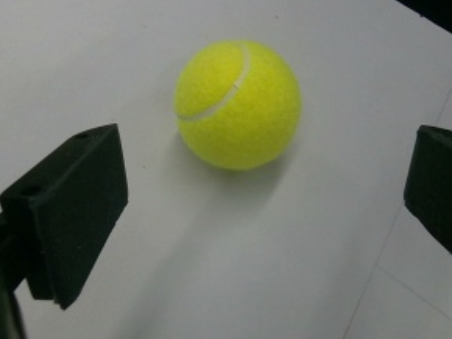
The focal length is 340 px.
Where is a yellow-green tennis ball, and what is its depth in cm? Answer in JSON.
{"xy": [236, 103], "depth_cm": 15.0}
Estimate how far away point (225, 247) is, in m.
0.18
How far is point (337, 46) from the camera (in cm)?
27.2
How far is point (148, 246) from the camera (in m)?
0.17
